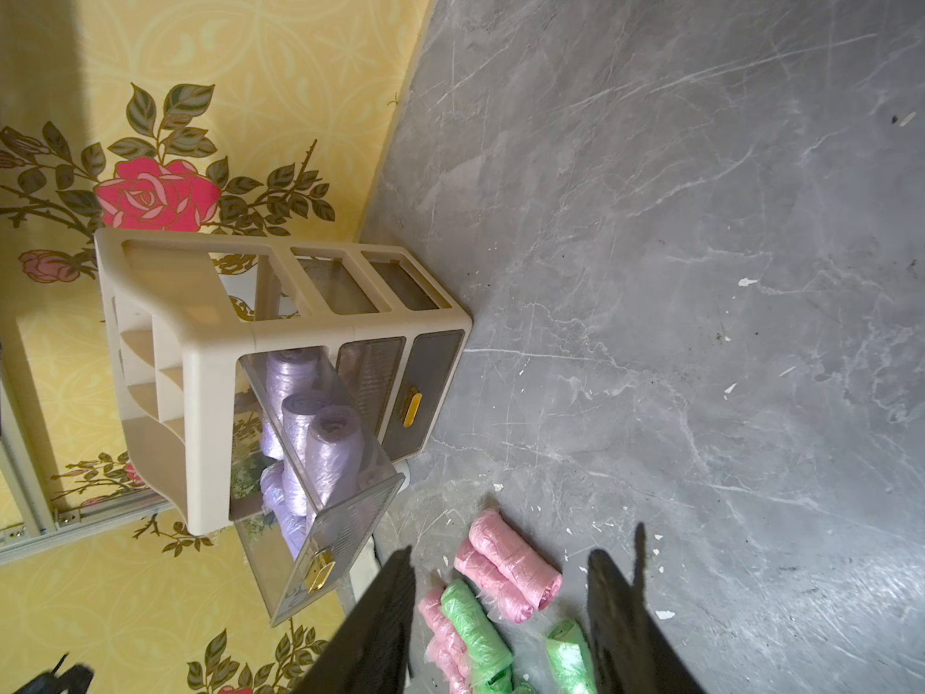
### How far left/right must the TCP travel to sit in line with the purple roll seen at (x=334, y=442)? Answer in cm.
left 11.1 cm

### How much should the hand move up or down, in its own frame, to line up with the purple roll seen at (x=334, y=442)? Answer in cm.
down 8.8 cm

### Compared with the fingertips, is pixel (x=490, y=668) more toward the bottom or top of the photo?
bottom

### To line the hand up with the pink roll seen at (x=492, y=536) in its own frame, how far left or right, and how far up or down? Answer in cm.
left 0.1 cm; down 26.3 cm

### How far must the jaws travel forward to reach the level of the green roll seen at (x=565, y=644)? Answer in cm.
about 14.4 cm

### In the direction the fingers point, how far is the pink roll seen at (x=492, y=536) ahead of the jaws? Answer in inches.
about 8.9 in

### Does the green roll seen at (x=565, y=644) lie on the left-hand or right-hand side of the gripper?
right

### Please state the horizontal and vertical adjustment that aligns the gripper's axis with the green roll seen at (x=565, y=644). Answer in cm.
right 6.6 cm; down 29.4 cm

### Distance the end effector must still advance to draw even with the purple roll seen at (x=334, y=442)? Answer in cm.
about 15.4 cm

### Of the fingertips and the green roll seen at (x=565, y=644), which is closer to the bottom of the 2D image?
the green roll seen at (x=565, y=644)

